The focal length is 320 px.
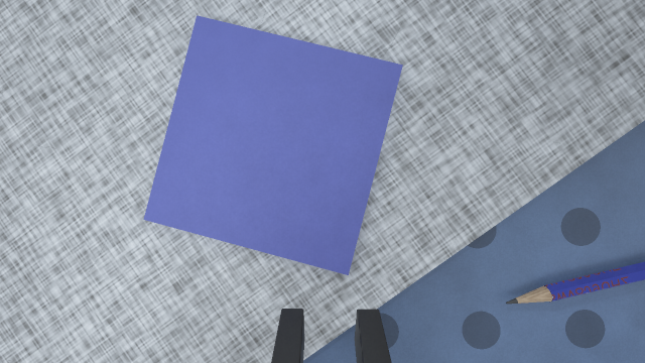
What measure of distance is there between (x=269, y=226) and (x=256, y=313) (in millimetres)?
46

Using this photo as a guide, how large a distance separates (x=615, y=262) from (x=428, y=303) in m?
0.095

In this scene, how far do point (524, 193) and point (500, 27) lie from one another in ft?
0.275

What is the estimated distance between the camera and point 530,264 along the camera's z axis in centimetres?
16.0

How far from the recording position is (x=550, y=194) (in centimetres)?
16.0

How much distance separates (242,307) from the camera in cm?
16.4

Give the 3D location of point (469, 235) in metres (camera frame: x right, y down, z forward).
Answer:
(0.074, 0.027, 0.159)

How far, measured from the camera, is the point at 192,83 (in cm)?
16.2

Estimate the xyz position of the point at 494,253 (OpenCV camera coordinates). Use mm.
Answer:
(87, 37, 161)

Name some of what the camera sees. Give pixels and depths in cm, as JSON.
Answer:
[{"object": "pencil", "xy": [585, 284], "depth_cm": 15.1}, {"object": "tile", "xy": [273, 143], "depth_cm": 15.9}]

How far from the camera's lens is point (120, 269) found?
0.167m

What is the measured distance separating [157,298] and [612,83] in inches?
10.02

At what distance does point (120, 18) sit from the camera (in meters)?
0.168

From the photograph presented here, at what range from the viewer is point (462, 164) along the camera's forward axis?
16.0cm

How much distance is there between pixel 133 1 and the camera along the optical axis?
0.168 metres
